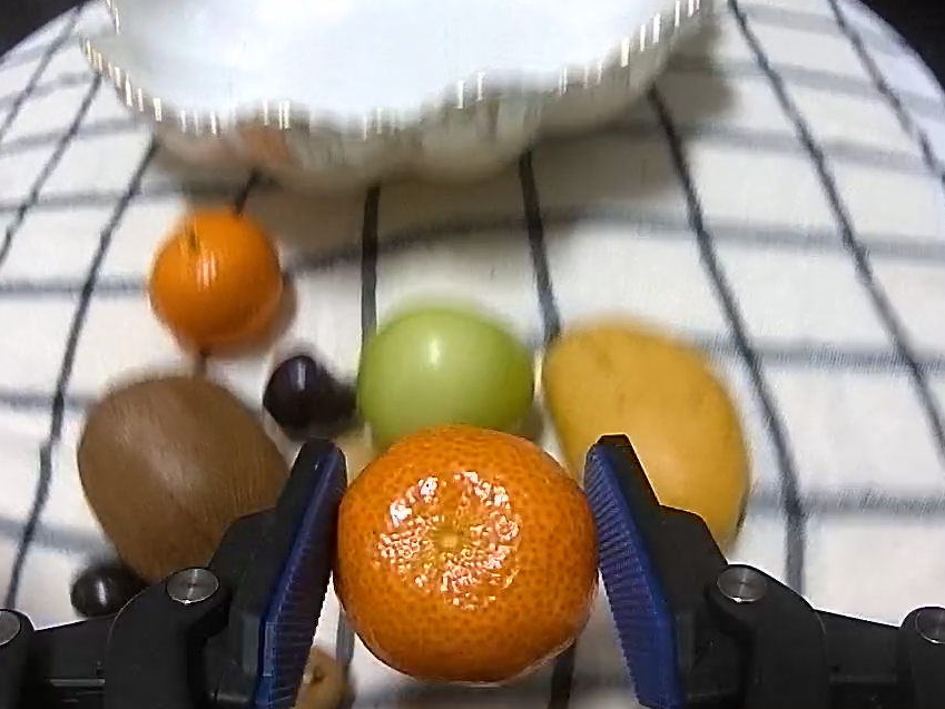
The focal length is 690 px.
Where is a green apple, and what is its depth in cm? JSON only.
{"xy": [445, 377], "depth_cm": 17.1}
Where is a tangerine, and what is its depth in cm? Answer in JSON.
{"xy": [468, 555], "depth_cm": 9.5}
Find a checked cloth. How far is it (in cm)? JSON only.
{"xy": [844, 288], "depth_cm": 21.8}
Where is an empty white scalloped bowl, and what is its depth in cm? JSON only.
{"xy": [410, 32], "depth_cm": 33.8}
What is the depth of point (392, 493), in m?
0.10
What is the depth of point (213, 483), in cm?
15.5
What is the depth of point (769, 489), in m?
0.18
